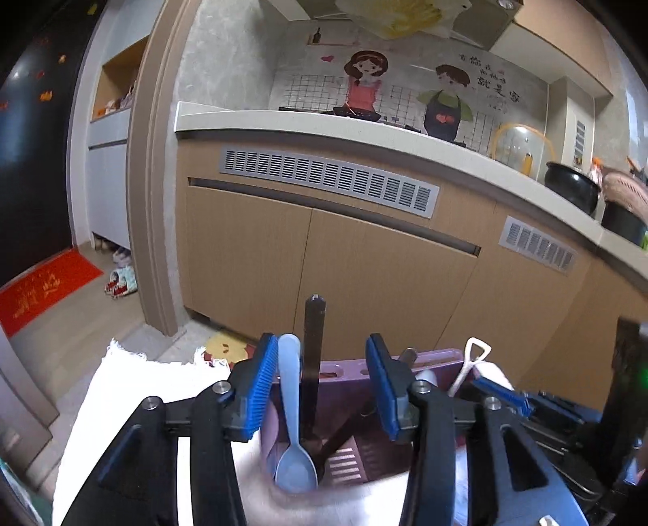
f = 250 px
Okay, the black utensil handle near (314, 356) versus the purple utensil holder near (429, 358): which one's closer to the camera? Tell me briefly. The nearer one is the black utensil handle.
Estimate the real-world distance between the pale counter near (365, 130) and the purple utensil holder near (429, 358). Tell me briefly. ~19.4 inches
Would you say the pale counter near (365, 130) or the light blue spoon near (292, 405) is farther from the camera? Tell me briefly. That's the pale counter.
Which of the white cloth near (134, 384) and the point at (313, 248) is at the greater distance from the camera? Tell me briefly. The point at (313, 248), it's more distant.
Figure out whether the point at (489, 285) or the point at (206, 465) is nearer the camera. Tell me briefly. The point at (206, 465) is nearer.
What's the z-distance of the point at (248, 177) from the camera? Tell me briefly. The point at (248, 177) sits about 25.2 inches away.
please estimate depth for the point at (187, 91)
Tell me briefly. Looks like 22.3 inches.
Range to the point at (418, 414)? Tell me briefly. 2.7 inches or so.
